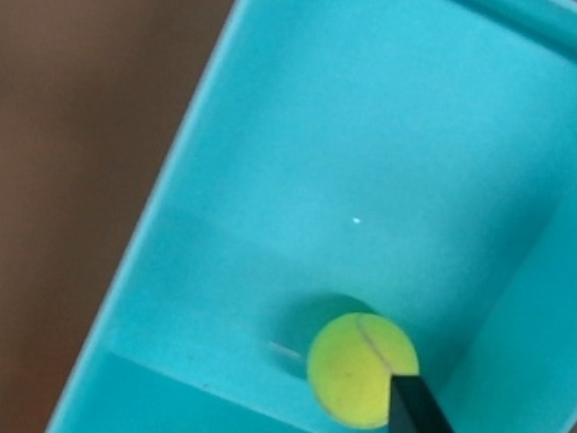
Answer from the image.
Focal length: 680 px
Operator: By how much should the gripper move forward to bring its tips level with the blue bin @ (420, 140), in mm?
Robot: Looks like 210 mm.
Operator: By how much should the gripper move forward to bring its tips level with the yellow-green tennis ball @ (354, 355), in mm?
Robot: Looks like 189 mm.
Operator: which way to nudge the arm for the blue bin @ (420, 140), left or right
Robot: It's right for the blue bin @ (420, 140).
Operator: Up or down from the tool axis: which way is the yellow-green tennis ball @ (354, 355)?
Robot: Move the gripper down.
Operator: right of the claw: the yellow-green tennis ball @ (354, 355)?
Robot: yes
